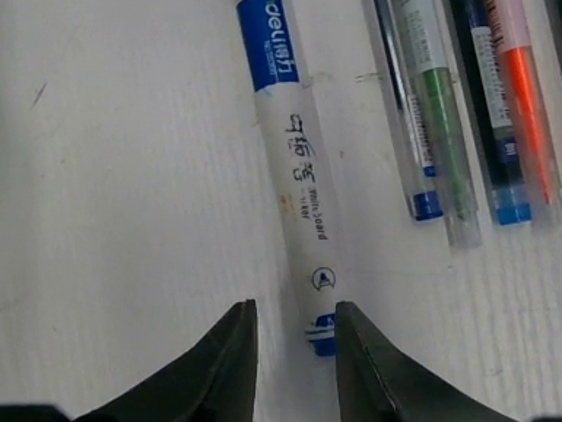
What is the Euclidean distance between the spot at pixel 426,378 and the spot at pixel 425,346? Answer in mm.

83

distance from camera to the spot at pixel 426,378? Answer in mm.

92

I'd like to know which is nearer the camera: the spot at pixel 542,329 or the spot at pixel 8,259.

spot at pixel 542,329

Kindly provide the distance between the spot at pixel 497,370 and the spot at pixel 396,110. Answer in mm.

83

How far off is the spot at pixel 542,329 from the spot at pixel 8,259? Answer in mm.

173

